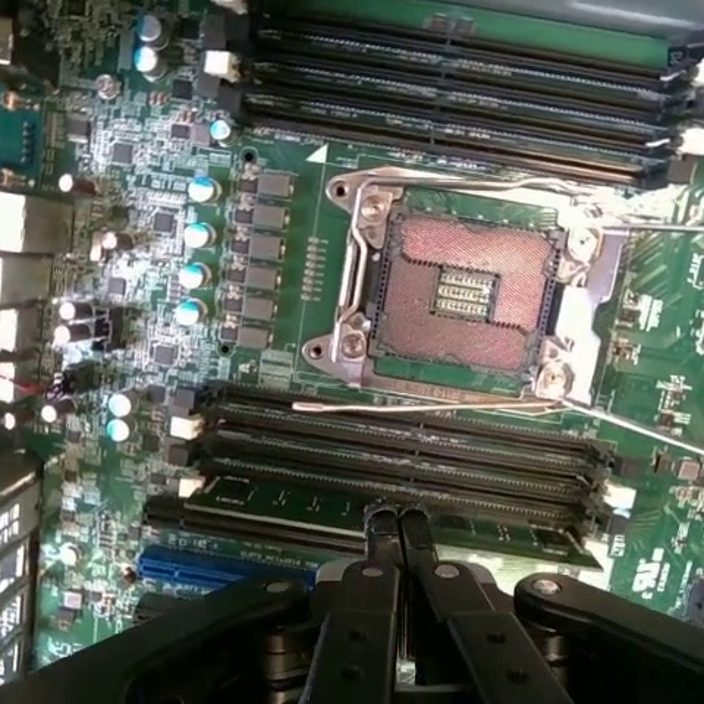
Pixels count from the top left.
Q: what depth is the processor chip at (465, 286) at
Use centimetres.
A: around 19.7 centimetres
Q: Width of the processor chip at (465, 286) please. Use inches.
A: around 2.2 inches
